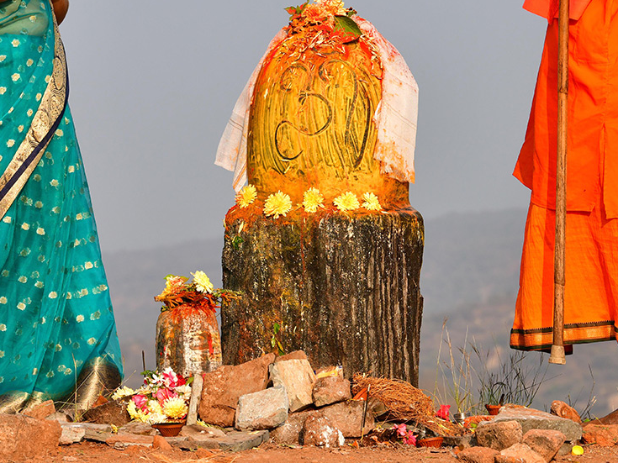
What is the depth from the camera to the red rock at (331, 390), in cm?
982.0
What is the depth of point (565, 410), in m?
10.680
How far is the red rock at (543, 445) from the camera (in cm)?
937.5
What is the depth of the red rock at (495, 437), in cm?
936.7
